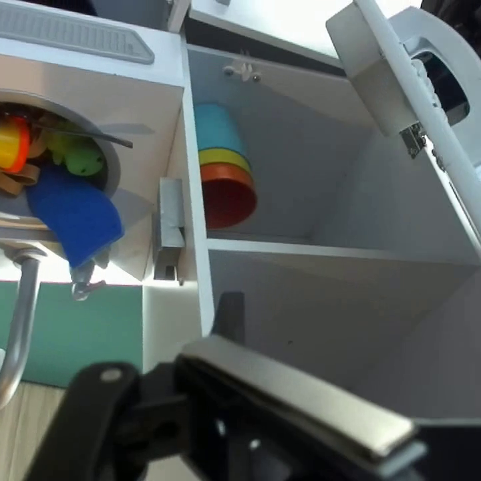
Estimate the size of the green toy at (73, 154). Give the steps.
Physical size ≈ 5.1 cm
Edge pixels: (51, 151), (103, 160)
Size in the image = √((103 - 51)² + (160 - 151)²) = 53 px
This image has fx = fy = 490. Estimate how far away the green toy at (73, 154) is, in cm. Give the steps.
Distance = focal length × physical size / size in the image = 490 × 5.1 / 53 = 47.2 cm
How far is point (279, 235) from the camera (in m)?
0.740
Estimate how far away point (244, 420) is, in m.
0.091
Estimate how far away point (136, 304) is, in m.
1.607
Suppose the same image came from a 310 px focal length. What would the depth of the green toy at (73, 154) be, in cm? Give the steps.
Distance = focal length × physical size / size in the image = 310 × 5.1 / 53 = 29.8 cm
